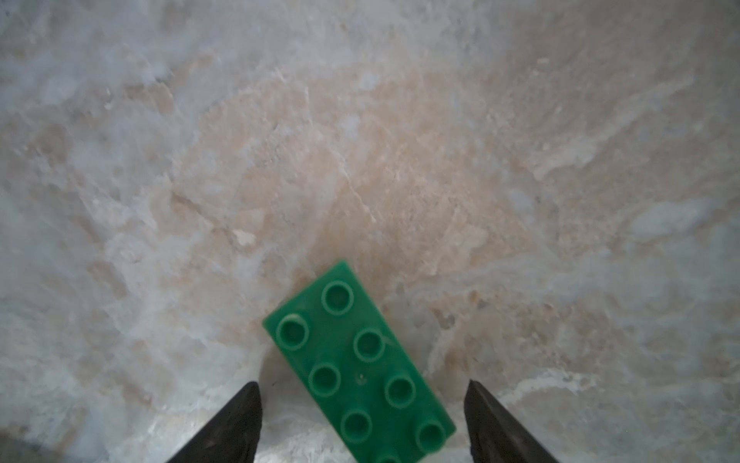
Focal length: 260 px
(1) Please report the left/right offset of the studs-up green brick seen at <330, 332> from the gripper. Round it.
Solution: left 1cm
